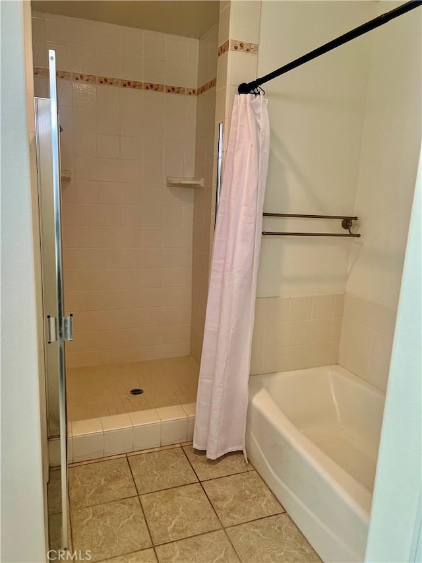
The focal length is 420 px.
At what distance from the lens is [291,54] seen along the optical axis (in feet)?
6.95

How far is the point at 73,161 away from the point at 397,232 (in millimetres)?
2010

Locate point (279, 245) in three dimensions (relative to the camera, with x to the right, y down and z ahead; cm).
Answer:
(38, -20, 229)

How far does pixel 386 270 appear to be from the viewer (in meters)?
2.18

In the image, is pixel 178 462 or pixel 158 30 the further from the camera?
pixel 158 30

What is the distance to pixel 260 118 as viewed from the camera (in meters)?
1.96

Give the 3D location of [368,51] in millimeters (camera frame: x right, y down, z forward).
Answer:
(844, -1230, 2242)

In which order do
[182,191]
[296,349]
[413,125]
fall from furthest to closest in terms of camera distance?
1. [182,191]
2. [296,349]
3. [413,125]

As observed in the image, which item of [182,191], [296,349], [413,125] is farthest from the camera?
[182,191]

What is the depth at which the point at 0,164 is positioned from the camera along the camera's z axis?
2.28 feet

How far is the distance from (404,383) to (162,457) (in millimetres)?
1693

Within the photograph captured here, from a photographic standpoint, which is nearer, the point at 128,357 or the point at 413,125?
the point at 413,125

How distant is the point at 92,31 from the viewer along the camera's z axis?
2609 mm

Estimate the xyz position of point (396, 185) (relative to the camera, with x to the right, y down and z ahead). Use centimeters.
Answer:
(93, -48, 210)

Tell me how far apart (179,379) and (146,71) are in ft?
6.80

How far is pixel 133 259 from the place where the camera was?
301 cm

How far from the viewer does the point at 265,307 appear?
230 centimetres

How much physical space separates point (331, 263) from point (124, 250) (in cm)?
143

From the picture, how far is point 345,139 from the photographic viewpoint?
7.53 feet

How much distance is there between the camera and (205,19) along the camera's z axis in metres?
2.49

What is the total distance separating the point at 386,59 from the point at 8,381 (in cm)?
229

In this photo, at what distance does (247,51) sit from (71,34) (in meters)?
1.24

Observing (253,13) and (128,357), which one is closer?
(253,13)
